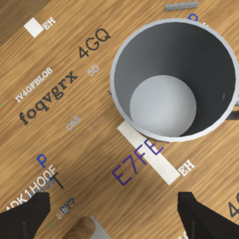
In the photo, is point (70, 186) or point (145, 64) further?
point (70, 186)

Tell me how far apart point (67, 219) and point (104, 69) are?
0.672ft

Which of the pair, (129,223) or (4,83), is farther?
(4,83)

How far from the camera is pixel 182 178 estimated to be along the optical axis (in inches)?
8.91

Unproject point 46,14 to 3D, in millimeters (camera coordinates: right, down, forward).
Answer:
(-109, -157, 286)

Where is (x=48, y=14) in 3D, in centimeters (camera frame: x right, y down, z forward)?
(-10.7, -15.7, 28.6)

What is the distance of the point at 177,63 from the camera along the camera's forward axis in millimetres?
199

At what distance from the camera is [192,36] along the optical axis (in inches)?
5.74

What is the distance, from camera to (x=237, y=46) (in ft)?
0.771

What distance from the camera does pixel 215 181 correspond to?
220mm

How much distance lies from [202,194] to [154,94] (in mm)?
137

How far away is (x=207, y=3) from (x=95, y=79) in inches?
7.30

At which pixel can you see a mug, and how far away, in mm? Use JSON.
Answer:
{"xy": [178, 81], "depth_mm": 238}

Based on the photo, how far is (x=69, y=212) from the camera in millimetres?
244

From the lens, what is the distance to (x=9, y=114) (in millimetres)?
275

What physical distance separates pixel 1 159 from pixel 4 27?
1058mm

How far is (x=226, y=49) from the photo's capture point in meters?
0.127

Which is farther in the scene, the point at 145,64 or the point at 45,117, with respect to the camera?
the point at 45,117
